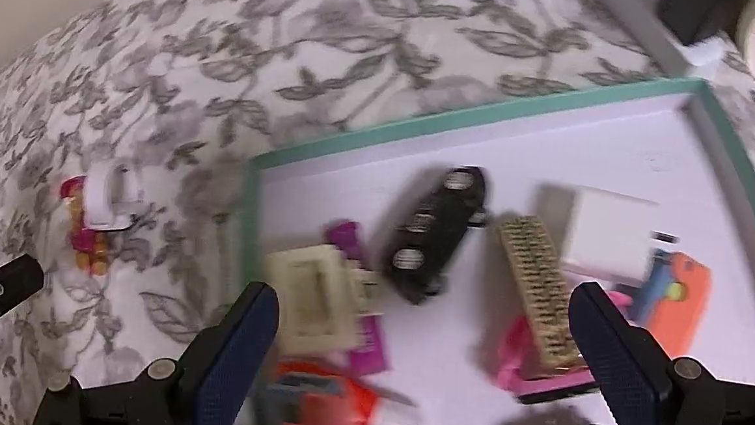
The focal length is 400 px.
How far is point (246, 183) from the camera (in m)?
0.21
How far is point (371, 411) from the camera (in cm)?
15.6
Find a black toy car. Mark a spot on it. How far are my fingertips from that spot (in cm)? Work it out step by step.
Where the fingertips would meet: at (423, 287), depth ≈ 12.9 cm
Black toy car: at (424, 243), depth ≈ 17.7 cm
Ahead = object depth - fingertip depth = 17.7 - 12.9 = 4.8 cm
Right of the fingertips ≈ 0.1 cm
Down from the fingertips ≈ -0.7 cm
Distance = √(ahead² + right² + down²) = √(4.8² + 0.1² + (-0.7)²) = 4.9 cm
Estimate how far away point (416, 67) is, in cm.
26.6
